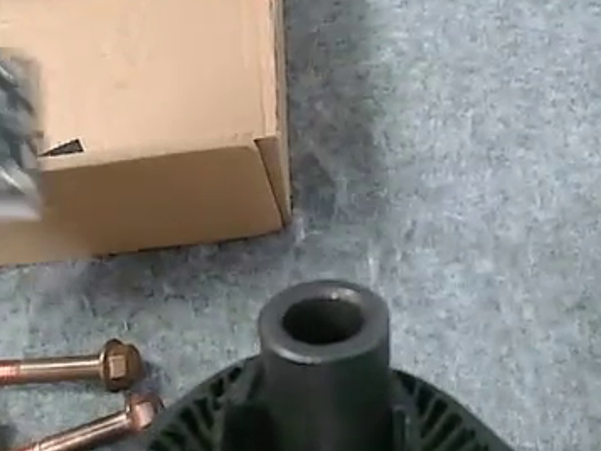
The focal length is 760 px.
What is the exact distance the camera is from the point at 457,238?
1.019ft

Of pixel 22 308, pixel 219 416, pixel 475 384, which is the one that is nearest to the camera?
pixel 219 416

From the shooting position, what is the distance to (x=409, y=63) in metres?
0.361

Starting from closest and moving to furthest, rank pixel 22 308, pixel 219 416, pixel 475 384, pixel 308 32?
pixel 219 416 → pixel 475 384 → pixel 22 308 → pixel 308 32

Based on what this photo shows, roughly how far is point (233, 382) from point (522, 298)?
0.196 metres

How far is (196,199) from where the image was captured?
0.974ft

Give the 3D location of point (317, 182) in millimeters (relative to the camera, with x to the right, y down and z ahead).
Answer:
(7, -19, 335)

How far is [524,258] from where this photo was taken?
0.990ft

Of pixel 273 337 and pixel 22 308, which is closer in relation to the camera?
pixel 273 337

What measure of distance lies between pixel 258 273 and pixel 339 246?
0.115 ft

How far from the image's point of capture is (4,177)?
156 millimetres

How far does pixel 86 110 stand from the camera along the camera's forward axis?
372 mm

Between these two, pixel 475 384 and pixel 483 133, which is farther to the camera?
pixel 483 133

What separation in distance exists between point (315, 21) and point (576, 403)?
22.1 cm

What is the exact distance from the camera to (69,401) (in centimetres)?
30.7

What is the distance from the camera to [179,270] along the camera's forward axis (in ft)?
1.067

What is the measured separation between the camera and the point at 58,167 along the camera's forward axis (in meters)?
0.273

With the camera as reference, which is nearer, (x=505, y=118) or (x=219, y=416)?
(x=219, y=416)

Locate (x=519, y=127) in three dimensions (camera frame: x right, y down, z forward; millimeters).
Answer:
(96, -44, 333)

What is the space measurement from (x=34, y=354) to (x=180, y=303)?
0.201 feet

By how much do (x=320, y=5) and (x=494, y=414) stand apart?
0.220 meters

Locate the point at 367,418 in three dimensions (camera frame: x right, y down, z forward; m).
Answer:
(0.010, 0.030, 0.117)

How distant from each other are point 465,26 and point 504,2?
0.94 inches
